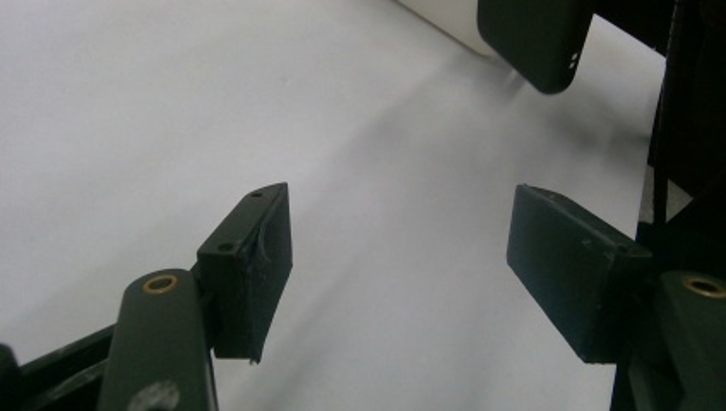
**Question:** which is deeper the spot at x=581, y=81 or the spot at x=310, y=242
**Answer:** spot at x=581, y=81

**Question:** Next: the spot at x=86, y=83 or the spot at x=33, y=257, which is closer to the camera?
**Answer:** spot at x=33, y=257

**Question:** I need to know: is the spot at x=269, y=129 over 0.1 meters from the camera? (yes/no)
**Answer:** yes

**Question:** Now determine: the spot at x=514, y=264 or the spot at x=160, y=285, which is farther from the camera?
**Answer:** spot at x=514, y=264

**Question:** In three-dimensional space, how far apart are the spot at x=310, y=242 and the spot at x=86, y=83? In meters, please. Digits only.
**Answer:** 0.146

**Question:** What's the length of the vector from the spot at x=269, y=129 to the spot at x=581, y=81? In meters, please. Digits only.
**Answer:** 0.306

